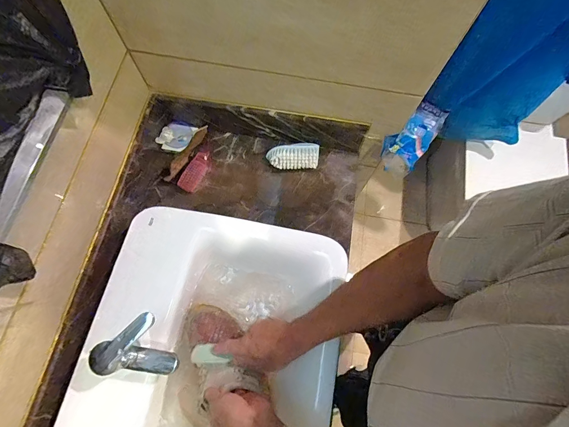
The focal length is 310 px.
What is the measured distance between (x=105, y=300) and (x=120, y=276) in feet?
0.170

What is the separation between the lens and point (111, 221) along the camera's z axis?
2.183 ft

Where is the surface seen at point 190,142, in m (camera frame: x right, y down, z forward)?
(-0.241, -0.183, 0.805)

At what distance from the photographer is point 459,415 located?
0.788ft

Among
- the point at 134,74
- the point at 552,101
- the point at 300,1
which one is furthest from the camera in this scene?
the point at 552,101

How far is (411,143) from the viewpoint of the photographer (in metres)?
0.818

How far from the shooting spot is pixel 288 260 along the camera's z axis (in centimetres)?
65.9

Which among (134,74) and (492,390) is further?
(134,74)

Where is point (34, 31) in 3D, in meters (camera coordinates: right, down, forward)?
(-0.284, -0.207, 0.356)

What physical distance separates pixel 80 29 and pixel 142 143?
238 mm

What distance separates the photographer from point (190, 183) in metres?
0.771

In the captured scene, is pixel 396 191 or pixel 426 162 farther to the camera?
pixel 396 191

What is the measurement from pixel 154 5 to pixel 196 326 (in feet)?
1.927

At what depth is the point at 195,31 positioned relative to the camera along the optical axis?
56.1cm

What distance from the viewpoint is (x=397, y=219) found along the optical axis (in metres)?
1.509

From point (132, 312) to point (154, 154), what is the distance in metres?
0.376

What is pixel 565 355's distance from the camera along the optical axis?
0.182m

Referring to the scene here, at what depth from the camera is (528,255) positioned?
0.239 m

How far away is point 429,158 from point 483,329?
1.301 meters

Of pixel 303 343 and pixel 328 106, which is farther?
pixel 328 106

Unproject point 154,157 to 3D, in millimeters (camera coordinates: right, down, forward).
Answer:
(-322, -138, 773)

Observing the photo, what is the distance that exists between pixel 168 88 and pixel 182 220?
1.036 feet

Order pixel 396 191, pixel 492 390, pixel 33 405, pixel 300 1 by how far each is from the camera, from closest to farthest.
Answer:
pixel 492 390, pixel 300 1, pixel 33 405, pixel 396 191
